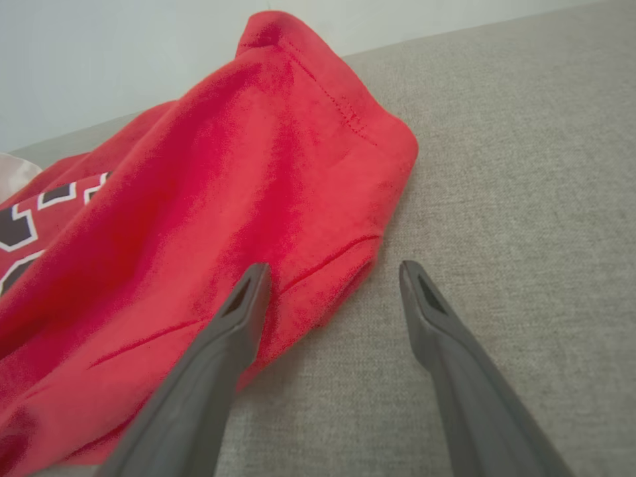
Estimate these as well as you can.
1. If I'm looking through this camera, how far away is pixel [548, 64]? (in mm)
184 millimeters
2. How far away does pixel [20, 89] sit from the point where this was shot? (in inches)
22.5 inches
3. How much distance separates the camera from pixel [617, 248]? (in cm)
9.7 centimeters
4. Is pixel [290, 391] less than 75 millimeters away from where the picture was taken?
No
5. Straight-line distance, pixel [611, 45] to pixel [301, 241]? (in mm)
227 millimeters
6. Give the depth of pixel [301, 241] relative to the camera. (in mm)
130 millimeters
